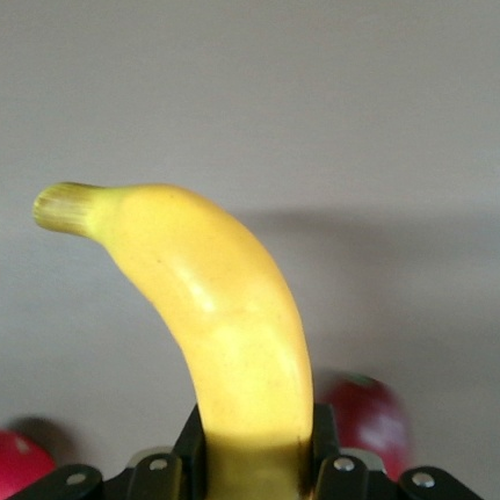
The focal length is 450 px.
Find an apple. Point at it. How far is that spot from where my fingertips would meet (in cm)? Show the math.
Where the fingertips would meet: pixel (262, 444), depth ≈ 16.4 cm
Apple: pixel (368, 408), depth ≈ 24.9 cm
Forward = object depth - fingertip depth = 24.9 - 16.4 = 8.5 cm
Right of the fingertips ≈ 5.4 cm
Down from the fingertips ≈ 1.3 cm
Distance = √(forward² + right² + down²) = √(8.5² + 5.4² + 1.3²) = 10.2 cm
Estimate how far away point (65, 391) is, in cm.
30.9
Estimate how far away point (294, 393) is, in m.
0.130
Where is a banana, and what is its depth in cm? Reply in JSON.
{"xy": [208, 275], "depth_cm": 12.3}
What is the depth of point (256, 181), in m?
0.289
